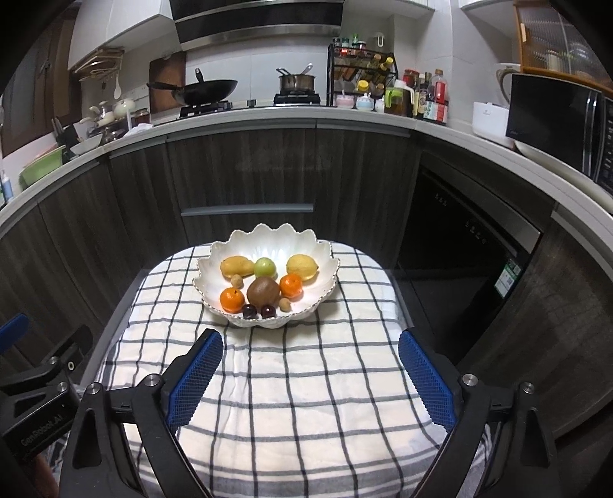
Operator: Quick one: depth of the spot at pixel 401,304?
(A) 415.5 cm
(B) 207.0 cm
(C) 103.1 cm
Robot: (C)
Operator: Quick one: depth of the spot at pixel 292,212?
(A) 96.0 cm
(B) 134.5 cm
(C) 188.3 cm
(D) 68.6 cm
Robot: (A)
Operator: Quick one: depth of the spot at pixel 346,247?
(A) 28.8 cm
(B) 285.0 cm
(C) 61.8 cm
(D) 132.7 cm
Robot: (C)
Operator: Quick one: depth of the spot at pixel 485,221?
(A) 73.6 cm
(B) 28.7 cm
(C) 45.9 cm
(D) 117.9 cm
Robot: (C)
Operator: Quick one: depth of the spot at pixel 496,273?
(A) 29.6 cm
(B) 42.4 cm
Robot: (B)
